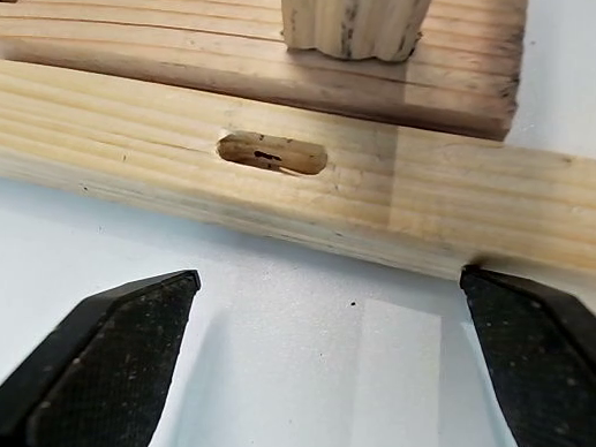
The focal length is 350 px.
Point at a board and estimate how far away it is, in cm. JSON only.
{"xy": [425, 202], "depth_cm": 8.7}
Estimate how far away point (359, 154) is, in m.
0.093
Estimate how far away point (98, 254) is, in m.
0.115
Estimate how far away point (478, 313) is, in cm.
8.2
